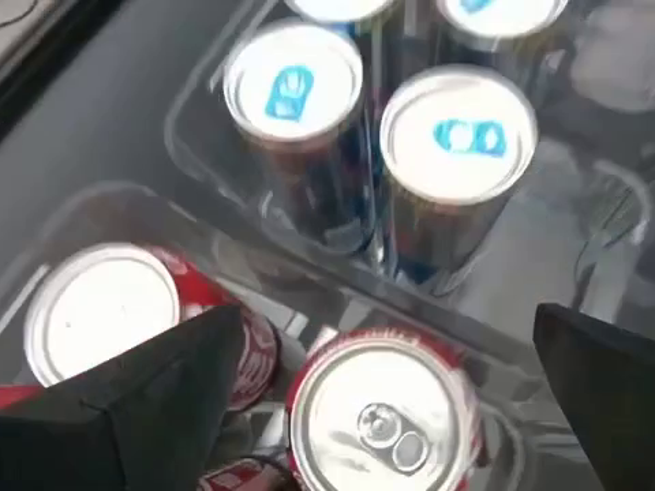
I need to know: is the upright red can at (384, 415) nearer the camera than the spot at pixel (113, 117) is? (yes/no) yes
camera to the spot at pixel (415, 270) distance pls
In cm, please. No need to be exact. Digits only. 20
In this picture, how far from the camera is the spot at pixel (542, 415)? In cm, please. No need to be exact. Digits only. 23
How much distance separates the camera from the spot at pixel (640, 222)? In cm, please. No need to be exact. Digits only. 26
Figure out whether the spot at pixel (288, 298) or the spot at pixel (175, 135) is nearer the camera. spot at pixel (288, 298)
